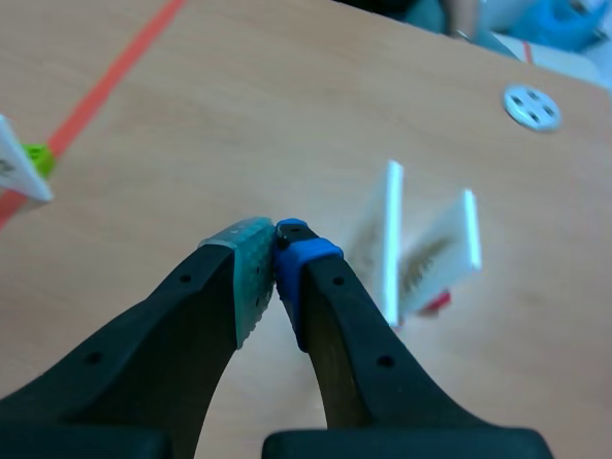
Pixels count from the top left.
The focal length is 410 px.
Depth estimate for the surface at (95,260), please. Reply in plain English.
Roughly 33.0 cm.
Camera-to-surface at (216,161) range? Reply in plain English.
39.5 cm, roughly.
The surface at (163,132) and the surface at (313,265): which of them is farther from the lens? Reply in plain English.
Probably the surface at (163,132).
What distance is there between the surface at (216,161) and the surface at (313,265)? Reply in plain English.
I'd say 32.1 cm.
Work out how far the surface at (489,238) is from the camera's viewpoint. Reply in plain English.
The camera is 39.6 cm from the surface at (489,238).
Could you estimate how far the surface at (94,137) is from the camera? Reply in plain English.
Maybe 38.7 cm.
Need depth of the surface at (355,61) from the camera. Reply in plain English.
Around 49.7 cm.
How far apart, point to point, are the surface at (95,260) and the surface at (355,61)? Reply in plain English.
Looks like 37.1 cm.
